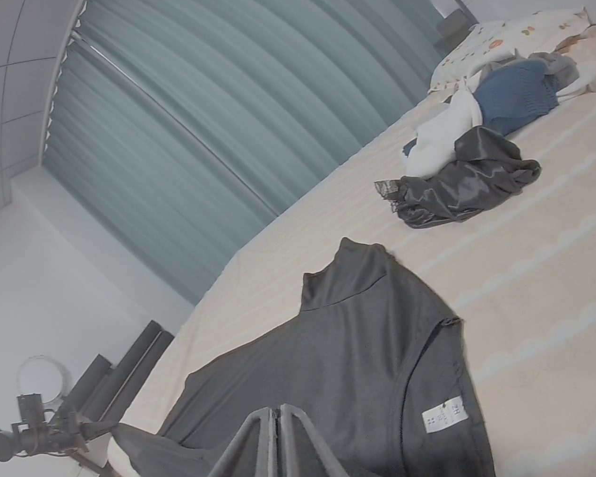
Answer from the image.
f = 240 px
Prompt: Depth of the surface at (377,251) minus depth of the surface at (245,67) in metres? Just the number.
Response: -1.02

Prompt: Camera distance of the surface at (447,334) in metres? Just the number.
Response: 0.19

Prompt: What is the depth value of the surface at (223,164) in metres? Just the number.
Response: 1.71

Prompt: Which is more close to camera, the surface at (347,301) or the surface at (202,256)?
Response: surface at (347,301)

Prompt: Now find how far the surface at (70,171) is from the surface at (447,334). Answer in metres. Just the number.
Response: 3.23

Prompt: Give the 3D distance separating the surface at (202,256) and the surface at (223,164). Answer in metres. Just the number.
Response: 0.92

